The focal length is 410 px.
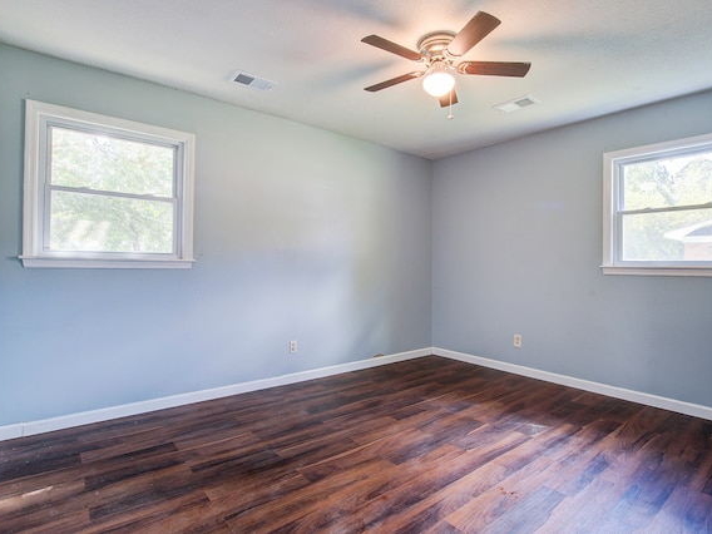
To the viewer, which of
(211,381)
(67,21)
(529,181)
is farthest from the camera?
(529,181)

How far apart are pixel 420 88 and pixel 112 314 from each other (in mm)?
2953

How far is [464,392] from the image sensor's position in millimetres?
3800

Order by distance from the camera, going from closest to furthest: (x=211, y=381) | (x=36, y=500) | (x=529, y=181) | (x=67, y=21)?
1. (x=36, y=500)
2. (x=67, y=21)
3. (x=211, y=381)
4. (x=529, y=181)

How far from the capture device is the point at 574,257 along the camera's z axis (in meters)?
4.01

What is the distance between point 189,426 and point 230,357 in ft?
2.58

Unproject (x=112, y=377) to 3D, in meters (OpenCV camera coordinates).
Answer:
(-1.84, 0.84, 3.12)

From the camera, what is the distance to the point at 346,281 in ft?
14.9

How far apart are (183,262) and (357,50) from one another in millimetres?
2122

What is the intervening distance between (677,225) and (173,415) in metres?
4.38

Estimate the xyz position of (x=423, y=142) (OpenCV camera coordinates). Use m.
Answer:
(0.77, -1.43, 4.67)

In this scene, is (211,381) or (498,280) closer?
(211,381)

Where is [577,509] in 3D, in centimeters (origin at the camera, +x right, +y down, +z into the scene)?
(111, 121, 203)

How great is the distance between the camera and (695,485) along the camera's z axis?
7.30 feet

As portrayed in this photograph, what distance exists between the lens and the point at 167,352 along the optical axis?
336cm

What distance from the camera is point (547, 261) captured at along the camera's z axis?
13.9 ft

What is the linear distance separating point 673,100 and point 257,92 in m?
3.46

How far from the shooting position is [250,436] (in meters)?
2.83

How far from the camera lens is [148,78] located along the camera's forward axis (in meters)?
3.22

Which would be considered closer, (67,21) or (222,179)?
(67,21)

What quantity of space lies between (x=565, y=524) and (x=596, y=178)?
3092mm

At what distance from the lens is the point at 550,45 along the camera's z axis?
2.63 metres

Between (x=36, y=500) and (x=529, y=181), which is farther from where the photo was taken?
(x=529, y=181)
